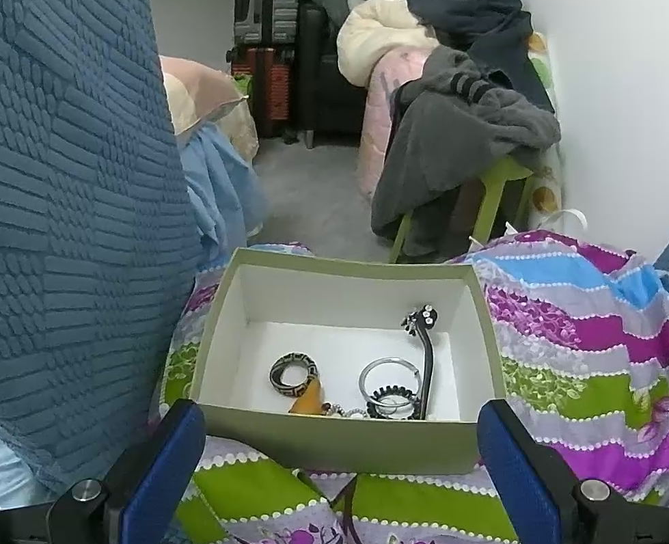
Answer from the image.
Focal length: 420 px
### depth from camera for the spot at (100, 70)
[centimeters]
26.8 cm, roughly.

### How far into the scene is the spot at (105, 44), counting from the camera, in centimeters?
Somewhere near 27.1 cm.

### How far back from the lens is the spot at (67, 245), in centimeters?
Its depth is about 24.4 cm.

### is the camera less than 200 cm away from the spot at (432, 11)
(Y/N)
Y

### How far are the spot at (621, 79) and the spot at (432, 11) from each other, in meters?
Roughly 0.594 m in a straight line.

